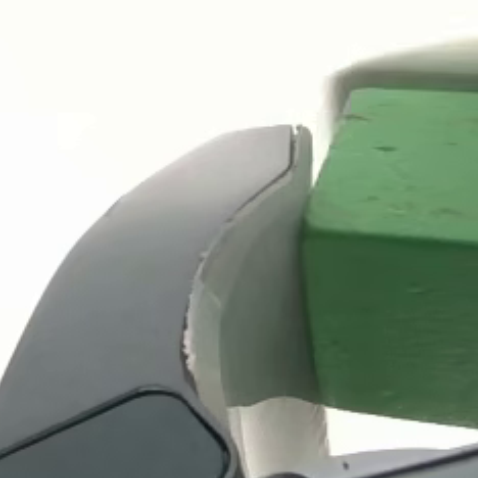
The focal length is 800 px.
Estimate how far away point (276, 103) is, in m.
0.15
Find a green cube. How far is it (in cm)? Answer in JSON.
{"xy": [452, 215], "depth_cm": 10.4}
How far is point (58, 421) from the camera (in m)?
0.07
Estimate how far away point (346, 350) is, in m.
0.12
